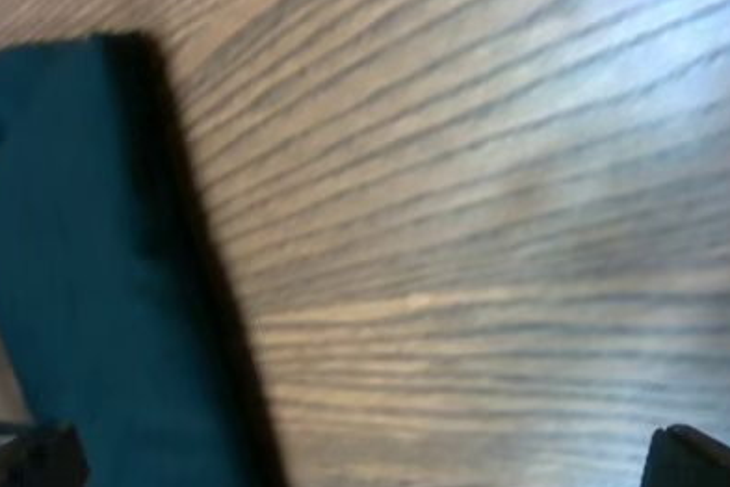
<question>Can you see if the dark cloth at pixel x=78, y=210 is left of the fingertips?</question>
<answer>Yep.</answer>
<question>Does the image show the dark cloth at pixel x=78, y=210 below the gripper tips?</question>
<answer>Nope.</answer>
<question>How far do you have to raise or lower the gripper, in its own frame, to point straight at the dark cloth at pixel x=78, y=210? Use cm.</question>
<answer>down by 2.8</answer>
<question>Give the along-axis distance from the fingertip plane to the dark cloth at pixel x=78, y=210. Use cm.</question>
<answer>16.9</answer>
